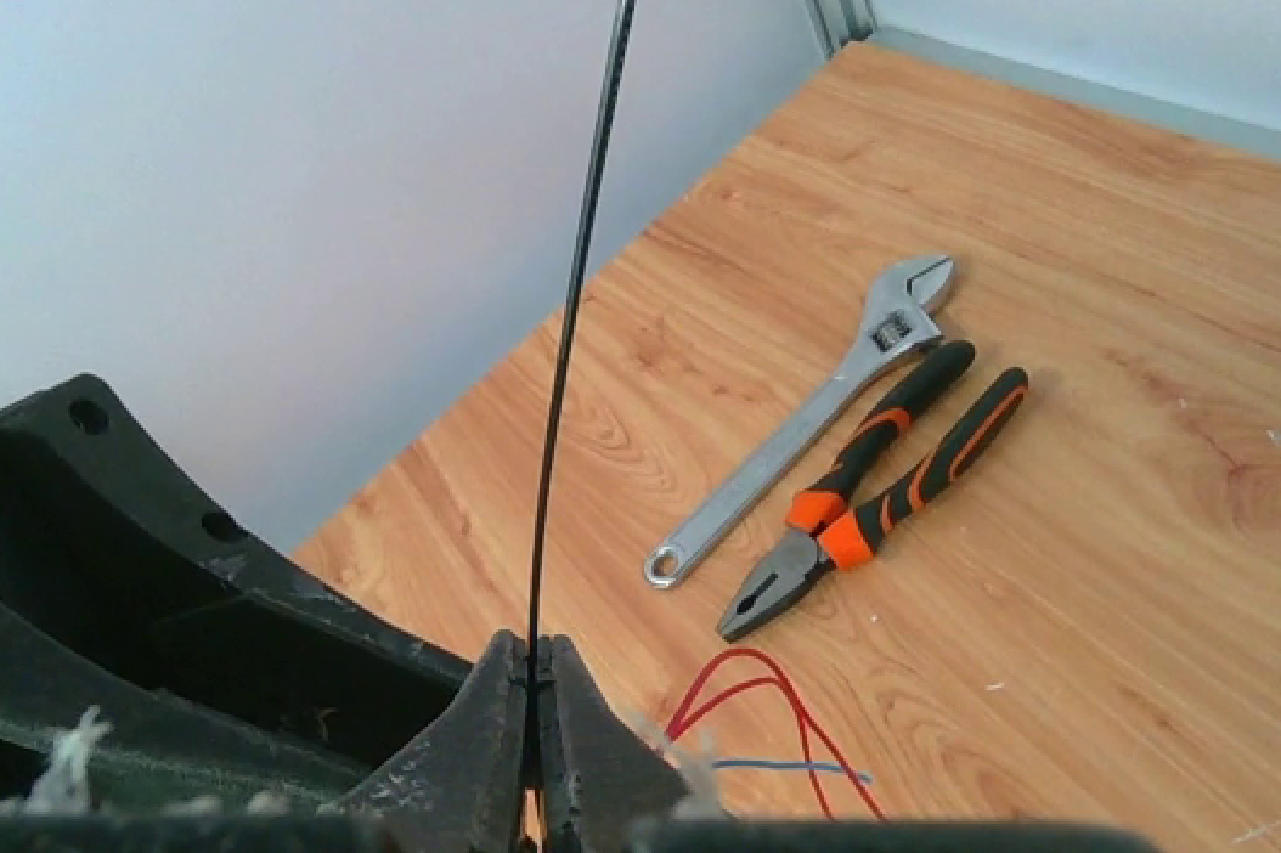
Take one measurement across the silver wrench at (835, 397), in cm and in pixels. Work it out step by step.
Real size ≈ 20.6 cm
Edge pixels: (719, 541), (949, 258)
Size in pixels = sqrt((949 - 719)^2 + (541 - 258)^2) = 365 px
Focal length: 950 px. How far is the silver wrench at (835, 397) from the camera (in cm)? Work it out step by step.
Depth = focal length * real size / size in pixels = 950 * 20.6 / 365 = 53.6 cm
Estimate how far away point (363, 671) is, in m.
0.17
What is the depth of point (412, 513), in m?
0.68
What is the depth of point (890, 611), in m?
0.46
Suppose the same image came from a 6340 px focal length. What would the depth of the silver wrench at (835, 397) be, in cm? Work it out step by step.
Depth = focal length * real size / size in pixels = 6340 * 20.6 / 365 = 357.8 cm
